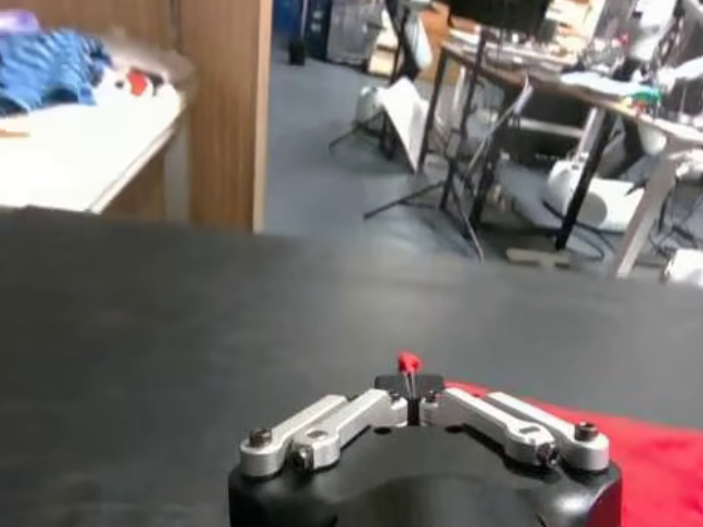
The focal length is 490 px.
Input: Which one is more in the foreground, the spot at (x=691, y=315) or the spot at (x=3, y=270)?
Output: spot at (x=3, y=270)
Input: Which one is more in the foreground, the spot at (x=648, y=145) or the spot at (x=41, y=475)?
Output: spot at (x=41, y=475)
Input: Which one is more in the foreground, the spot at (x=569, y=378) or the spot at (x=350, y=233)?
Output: spot at (x=569, y=378)
